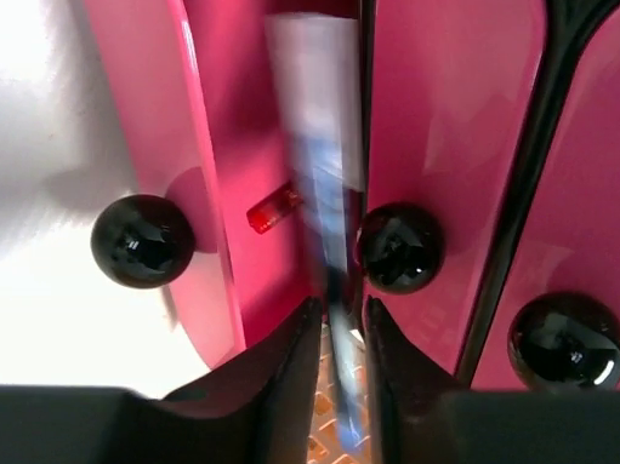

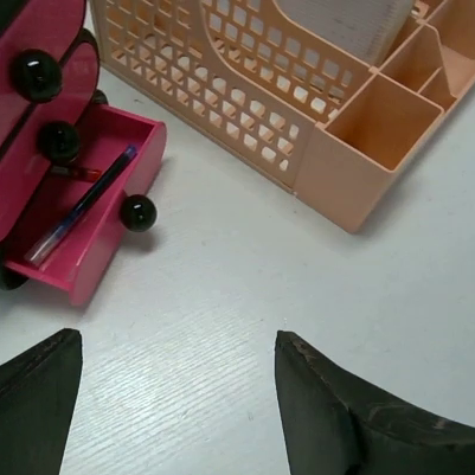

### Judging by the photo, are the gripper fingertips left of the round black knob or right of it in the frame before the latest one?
Right

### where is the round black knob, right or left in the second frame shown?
Left

